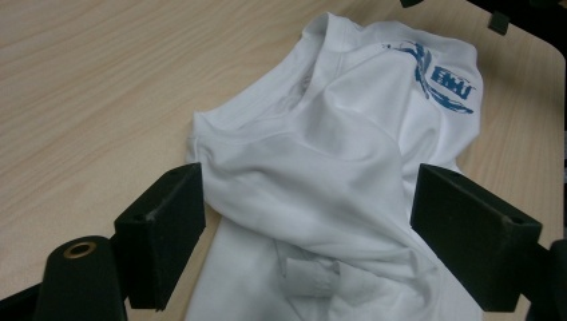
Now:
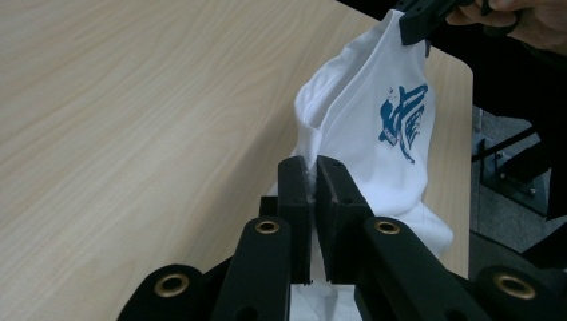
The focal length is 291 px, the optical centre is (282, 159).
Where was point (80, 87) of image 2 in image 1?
[52, 22]
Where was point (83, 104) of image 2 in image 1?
[50, 42]
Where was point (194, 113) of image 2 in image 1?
[190, 67]
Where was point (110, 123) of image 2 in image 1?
[78, 68]
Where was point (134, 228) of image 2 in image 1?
[73, 207]
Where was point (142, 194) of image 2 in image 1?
[96, 163]
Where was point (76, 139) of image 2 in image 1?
[28, 82]
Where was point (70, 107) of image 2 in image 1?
[31, 43]
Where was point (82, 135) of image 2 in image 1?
[36, 78]
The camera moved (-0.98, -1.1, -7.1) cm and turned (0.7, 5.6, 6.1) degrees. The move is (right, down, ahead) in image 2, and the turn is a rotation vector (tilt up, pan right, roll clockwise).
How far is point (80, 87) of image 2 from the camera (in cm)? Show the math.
In image 1: (52, 22)
Lens distortion: small
With the camera's turn undone = (52, 22) rotated by (-0.7, -5.6, -6.1) degrees = (-12, 43)
Parallax in x = -12 - 80 = -92 px
Pixels from centre = -12 - 282 = -294 px
Depth = (focal length · move right - pixels from centre · move ahead) / parallax = (291 · (-0.98) - (-294) · (-7.1)) / (-92) = (-285.18 - 2087.4) / (-92) = -2372.58 / (-92) = 25.8 cm
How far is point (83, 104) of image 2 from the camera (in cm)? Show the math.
In image 1: (50, 42)
Lens distortion: small
With the camera's turn undone = (50, 42) rotated by (-0.7, -5.6, -6.1) degrees = (-12, 65)
Parallax in x = -12 - 83 = -95 px
Pixels from centre = -12 - 282 = -294 px
Depth = (focal length · move right - pixels from centre · move ahead) / parallax = (291 · (-0.98) - (-294) · (-7.1)) / (-95) = (-285.18 - 2087.4) / (-95) = -2372.58 / (-95) = 25.0 cm
